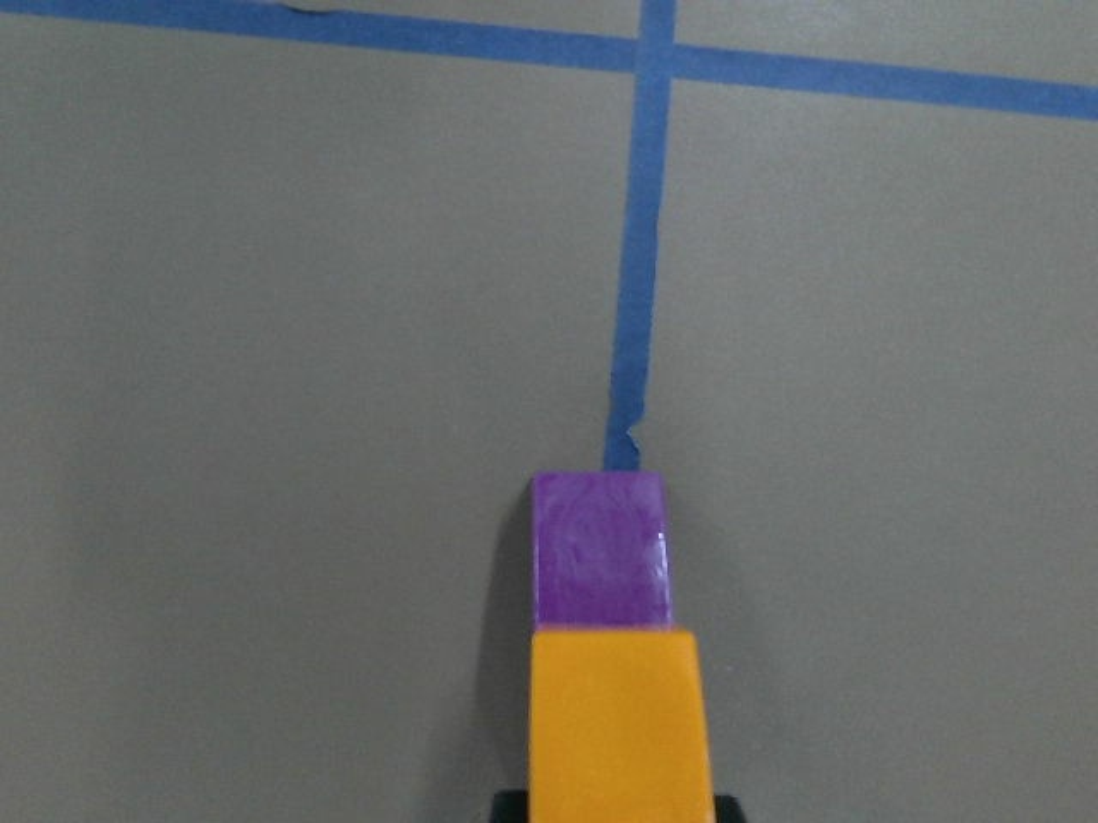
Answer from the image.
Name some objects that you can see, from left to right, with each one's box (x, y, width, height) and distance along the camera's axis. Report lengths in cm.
- blue tape: [0, 0, 636, 72]; 21.8 cm
- purple block: [534, 472, 139, 156]; 18.5 cm
- blue tape: [604, 0, 72, 470]; 22.0 cm
- blue tape: [674, 46, 424, 74]; 22.1 cm

